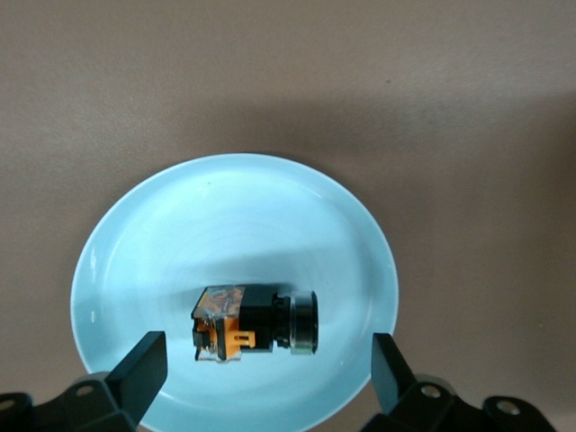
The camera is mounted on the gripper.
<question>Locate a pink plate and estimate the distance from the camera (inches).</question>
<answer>I'd need a view that shows the pink plate, and this one doesn't.</answer>
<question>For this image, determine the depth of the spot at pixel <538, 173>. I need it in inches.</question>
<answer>9.0 inches</answer>
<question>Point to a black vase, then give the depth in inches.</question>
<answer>I can't see the black vase here.</answer>
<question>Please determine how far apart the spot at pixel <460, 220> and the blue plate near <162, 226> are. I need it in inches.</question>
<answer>7.3 inches</answer>
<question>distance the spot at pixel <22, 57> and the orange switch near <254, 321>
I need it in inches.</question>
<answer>6.9 inches</answer>
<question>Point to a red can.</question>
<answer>I can't spot any red can.</answer>
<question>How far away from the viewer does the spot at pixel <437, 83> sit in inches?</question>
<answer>8.0 inches</answer>
